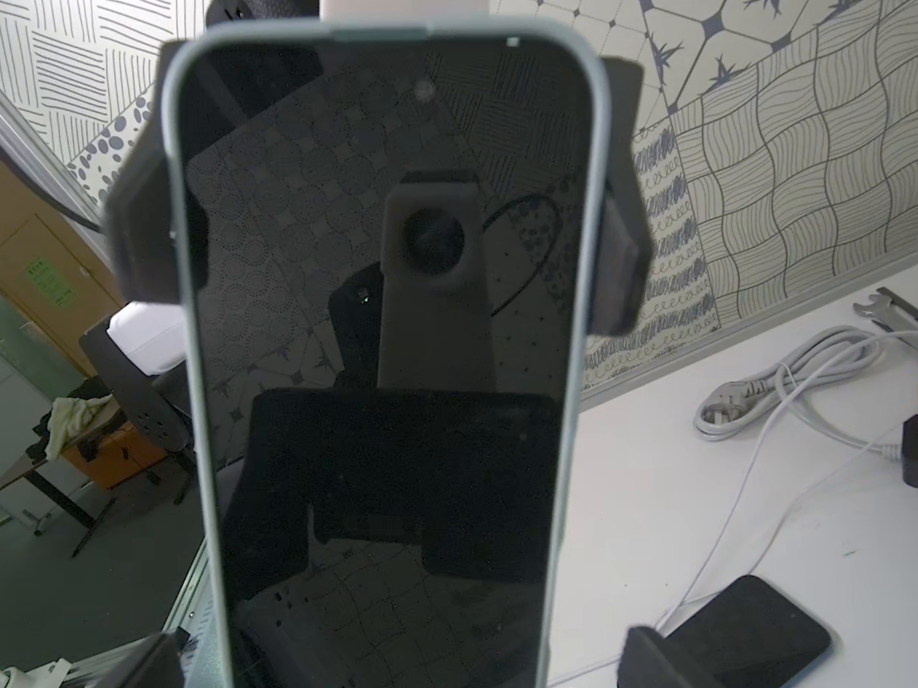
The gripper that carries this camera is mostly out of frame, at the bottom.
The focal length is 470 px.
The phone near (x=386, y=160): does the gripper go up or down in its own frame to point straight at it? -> up
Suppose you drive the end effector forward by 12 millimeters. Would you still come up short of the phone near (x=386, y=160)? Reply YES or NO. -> YES
